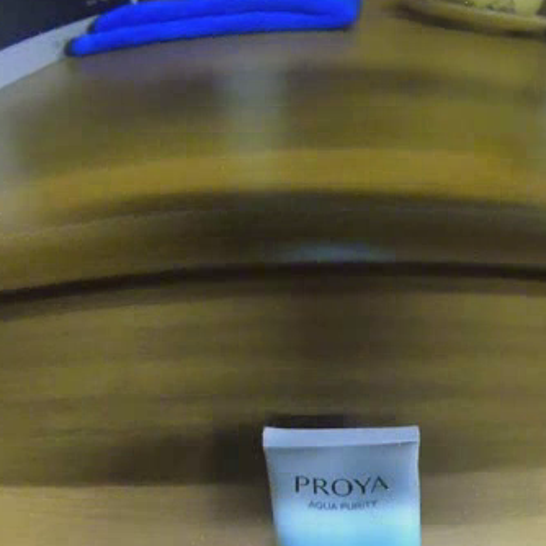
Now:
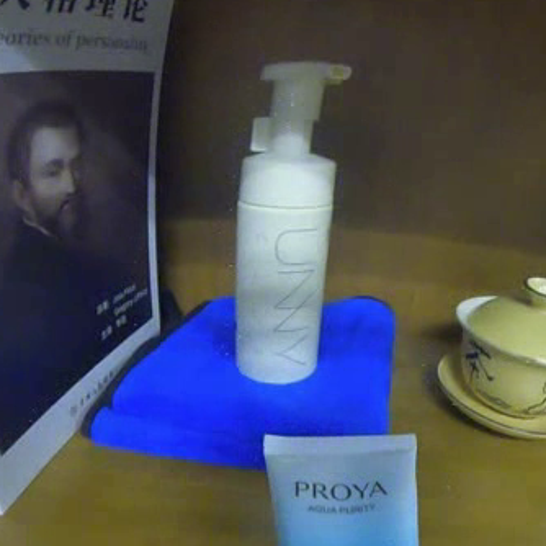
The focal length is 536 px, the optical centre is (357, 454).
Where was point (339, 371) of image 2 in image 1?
out of view
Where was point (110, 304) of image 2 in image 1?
out of view
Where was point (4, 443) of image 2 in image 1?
out of view
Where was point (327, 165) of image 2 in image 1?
out of view
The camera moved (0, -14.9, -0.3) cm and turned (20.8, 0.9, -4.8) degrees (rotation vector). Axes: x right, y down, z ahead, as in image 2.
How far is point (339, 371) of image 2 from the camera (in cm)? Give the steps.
In image 1: out of view, so can't triangulate
Estimated depth ≈ 25.8 cm
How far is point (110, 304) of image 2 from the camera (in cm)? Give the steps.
In image 1: out of view, so can't triangulate
Estimated depth ≈ 23.2 cm
